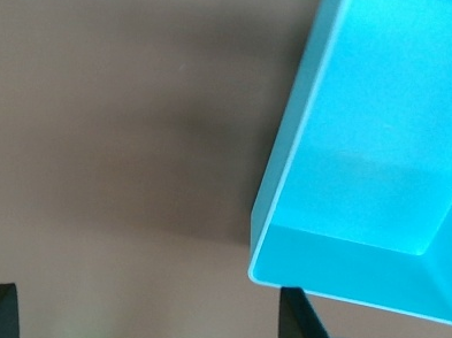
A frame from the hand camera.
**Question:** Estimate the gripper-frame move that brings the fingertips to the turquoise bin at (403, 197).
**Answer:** Right 10.5 inches, down 2.0 inches and forward 13.3 inches

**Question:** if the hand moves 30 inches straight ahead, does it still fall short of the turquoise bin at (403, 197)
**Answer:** No

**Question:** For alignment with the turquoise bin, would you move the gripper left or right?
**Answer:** Right

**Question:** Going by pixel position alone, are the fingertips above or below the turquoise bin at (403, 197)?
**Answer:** Below

